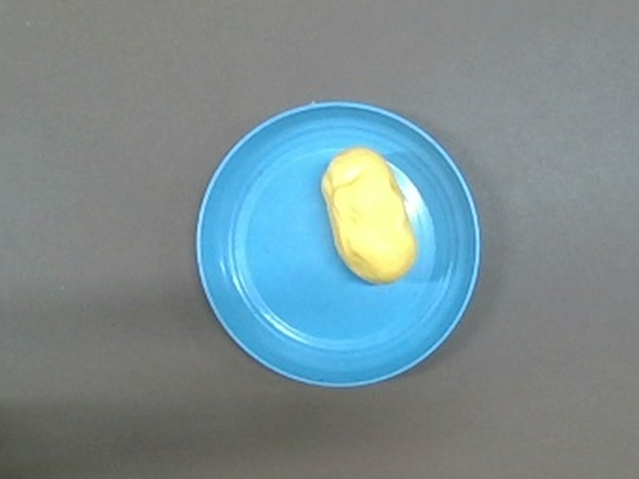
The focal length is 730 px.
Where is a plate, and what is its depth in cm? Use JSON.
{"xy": [326, 327], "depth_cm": 52.8}
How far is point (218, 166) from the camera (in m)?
0.52
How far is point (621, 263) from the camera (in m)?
0.53
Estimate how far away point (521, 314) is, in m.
0.53
